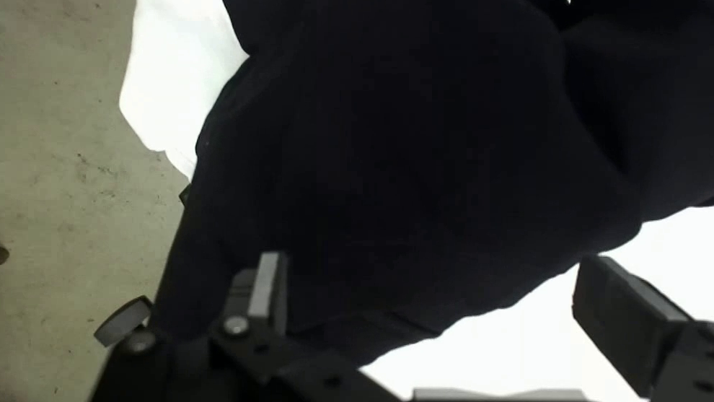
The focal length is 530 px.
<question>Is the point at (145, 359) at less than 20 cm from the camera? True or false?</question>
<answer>true</answer>
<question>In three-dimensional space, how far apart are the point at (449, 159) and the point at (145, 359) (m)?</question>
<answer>around 0.112 m</answer>
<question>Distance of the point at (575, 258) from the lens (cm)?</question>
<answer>around 17.3 cm</answer>
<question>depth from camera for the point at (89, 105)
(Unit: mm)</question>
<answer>around 1268 mm</answer>
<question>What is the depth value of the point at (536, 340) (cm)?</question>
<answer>around 48.4 cm</answer>
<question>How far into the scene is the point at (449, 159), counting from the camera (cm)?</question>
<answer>around 17.4 cm</answer>
